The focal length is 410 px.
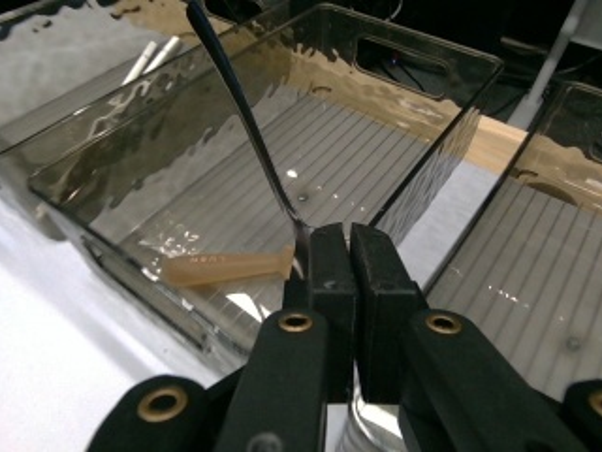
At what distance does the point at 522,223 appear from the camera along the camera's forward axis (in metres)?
0.279

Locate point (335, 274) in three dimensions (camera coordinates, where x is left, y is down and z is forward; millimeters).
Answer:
(-7, 10, 82)

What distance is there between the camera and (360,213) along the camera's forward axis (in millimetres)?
286

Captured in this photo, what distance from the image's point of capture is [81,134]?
0.795 feet

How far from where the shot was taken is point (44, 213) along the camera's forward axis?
252mm

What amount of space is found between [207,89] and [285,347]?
244 millimetres

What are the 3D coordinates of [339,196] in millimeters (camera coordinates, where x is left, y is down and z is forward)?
(-28, -21, 296)

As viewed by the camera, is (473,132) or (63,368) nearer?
(63,368)

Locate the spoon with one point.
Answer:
(245,117)

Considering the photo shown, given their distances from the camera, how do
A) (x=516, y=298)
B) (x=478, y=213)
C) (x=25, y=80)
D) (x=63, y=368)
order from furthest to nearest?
(x=25, y=80) → (x=516, y=298) → (x=63, y=368) → (x=478, y=213)

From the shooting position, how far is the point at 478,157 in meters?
0.318

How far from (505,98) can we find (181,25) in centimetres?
136.2

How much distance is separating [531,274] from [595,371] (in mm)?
63

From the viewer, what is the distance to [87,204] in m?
0.235

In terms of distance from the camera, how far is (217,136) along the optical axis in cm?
30.4

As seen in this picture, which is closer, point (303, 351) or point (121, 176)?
point (303, 351)

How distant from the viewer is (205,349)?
0.621 feet

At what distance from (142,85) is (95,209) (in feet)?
0.280
